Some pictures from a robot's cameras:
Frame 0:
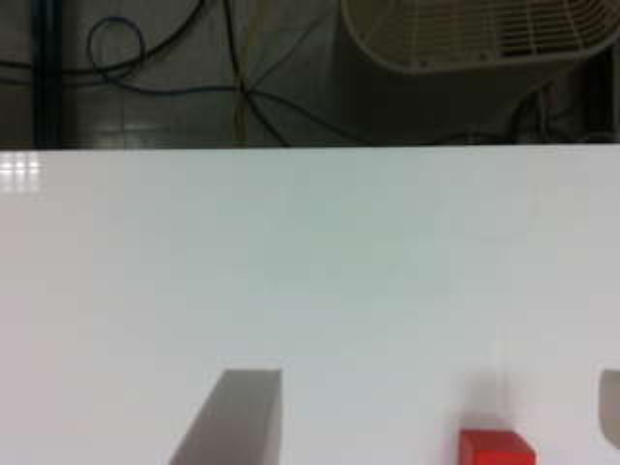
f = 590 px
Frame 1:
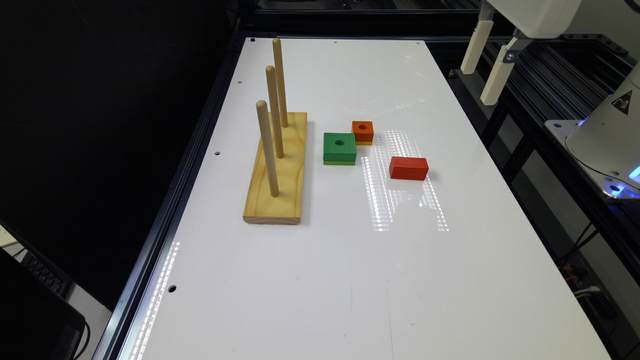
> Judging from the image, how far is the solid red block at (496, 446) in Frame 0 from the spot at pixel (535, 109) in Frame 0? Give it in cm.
My estimate is 108.1 cm.
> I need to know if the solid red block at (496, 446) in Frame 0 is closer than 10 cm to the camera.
No
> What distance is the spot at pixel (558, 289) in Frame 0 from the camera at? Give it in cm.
30.1 cm from the camera.
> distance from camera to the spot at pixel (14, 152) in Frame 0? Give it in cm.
Depth: 29.9 cm.
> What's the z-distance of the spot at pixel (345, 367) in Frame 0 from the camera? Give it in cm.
The spot at pixel (345, 367) in Frame 0 sits about 29.9 cm away.
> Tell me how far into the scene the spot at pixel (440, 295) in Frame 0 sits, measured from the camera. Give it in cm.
30.0 cm, roughly.
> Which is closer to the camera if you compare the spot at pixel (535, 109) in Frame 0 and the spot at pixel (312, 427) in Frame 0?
Going with the spot at pixel (312, 427) in Frame 0.
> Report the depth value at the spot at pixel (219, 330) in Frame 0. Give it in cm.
About 29.9 cm from the camera.
